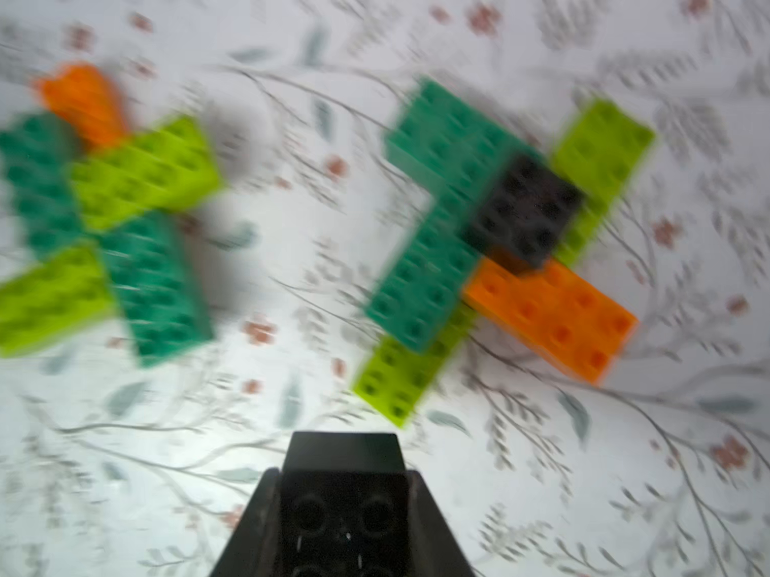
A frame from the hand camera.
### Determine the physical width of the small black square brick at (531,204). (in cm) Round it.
It measures about 3cm.

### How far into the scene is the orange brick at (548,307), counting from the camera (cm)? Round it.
14cm from the camera.

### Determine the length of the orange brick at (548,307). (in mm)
I make the orange brick at (548,307) about 64mm.

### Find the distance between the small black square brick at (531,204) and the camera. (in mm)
125mm or so.

